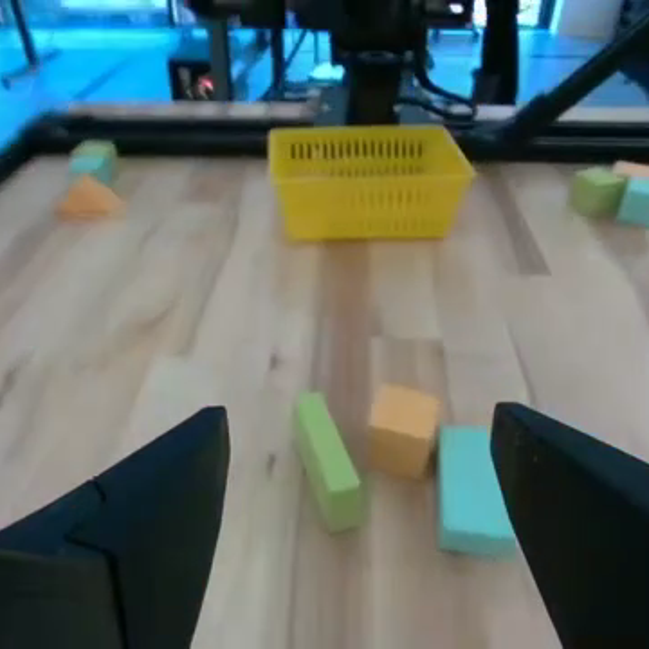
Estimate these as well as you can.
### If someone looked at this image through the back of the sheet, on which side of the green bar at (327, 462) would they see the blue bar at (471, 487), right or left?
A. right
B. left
B

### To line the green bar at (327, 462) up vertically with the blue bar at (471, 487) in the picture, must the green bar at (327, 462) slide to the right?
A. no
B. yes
B

